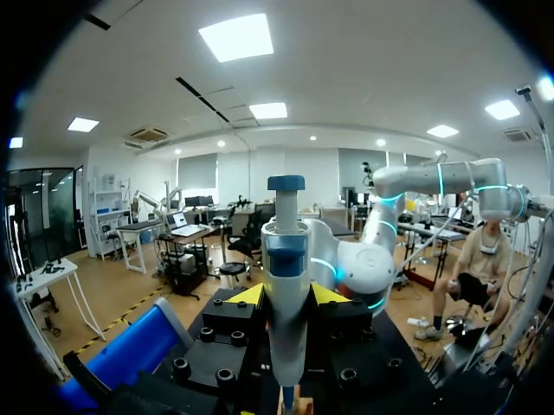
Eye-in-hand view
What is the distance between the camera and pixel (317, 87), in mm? 2035 millimeters
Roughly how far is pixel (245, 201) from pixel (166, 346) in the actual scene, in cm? 458.0 centimeters
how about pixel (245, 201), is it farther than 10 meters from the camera no
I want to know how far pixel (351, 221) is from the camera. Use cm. 507.6 centimeters
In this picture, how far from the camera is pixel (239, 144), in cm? 468.4 centimeters
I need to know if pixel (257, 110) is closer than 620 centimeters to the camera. yes
